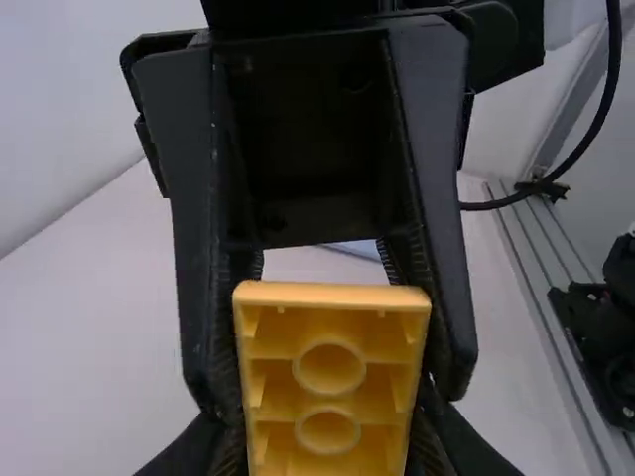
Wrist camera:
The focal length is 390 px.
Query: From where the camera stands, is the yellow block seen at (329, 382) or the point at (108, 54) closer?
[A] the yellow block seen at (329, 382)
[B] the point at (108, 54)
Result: A
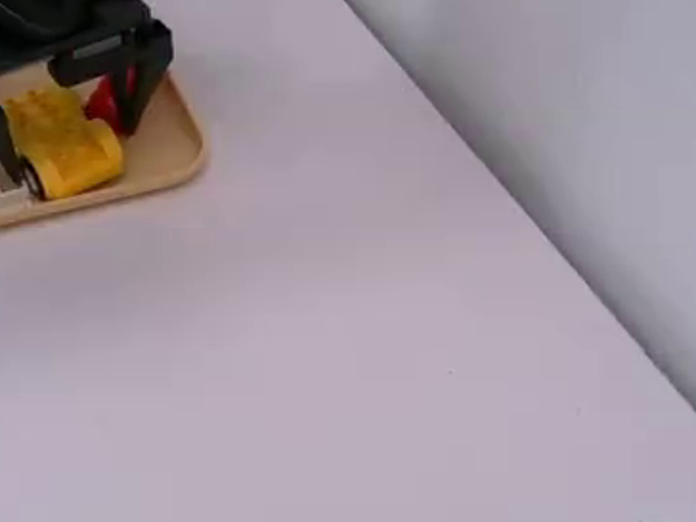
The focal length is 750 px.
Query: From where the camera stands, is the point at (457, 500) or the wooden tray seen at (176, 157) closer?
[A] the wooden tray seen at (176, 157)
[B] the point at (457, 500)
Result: B
